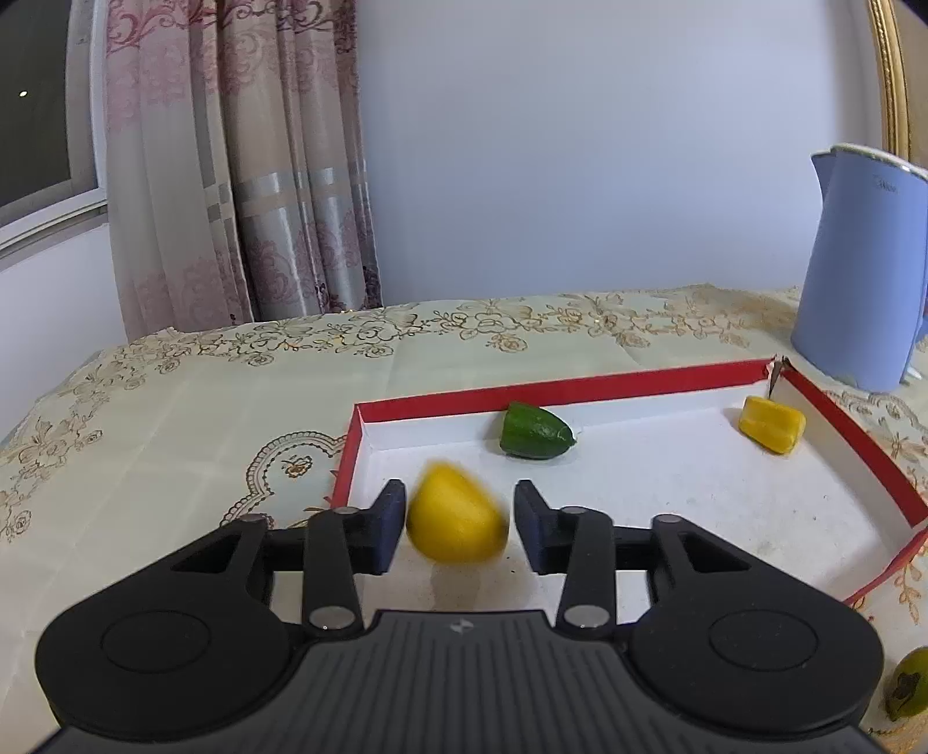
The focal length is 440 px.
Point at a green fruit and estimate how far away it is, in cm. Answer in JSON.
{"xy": [537, 432], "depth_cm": 24.1}
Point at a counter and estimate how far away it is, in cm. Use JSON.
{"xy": [203, 406], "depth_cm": 33.0}
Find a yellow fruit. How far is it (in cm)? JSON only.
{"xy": [456, 514], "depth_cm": 13.0}
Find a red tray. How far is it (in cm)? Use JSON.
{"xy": [557, 387], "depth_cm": 27.2}
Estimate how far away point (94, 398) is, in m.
0.351
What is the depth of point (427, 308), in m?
0.478
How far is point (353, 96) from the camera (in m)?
0.930
